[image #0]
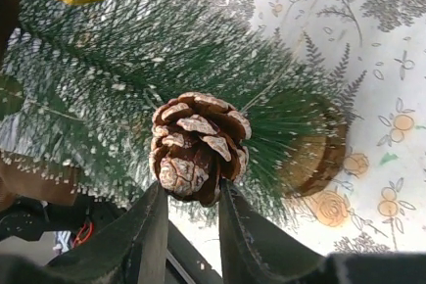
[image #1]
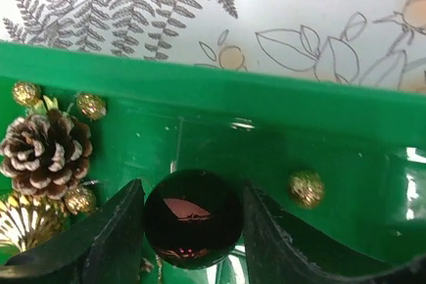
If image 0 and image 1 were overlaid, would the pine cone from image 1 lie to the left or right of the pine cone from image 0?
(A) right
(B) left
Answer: B
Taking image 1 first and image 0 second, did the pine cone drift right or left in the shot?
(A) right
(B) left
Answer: A
